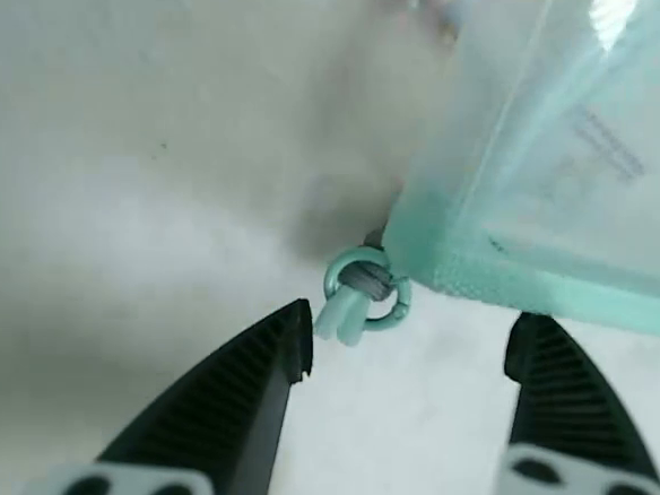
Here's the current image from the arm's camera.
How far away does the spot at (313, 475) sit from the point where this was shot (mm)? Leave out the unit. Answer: 188
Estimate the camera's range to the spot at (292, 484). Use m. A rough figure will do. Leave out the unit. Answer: 0.19
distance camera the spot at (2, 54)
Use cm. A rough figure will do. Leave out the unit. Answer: 14
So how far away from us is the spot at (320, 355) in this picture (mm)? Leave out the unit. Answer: 168
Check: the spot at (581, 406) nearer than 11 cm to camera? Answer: Yes.
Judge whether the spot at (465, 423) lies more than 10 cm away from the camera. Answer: Yes.
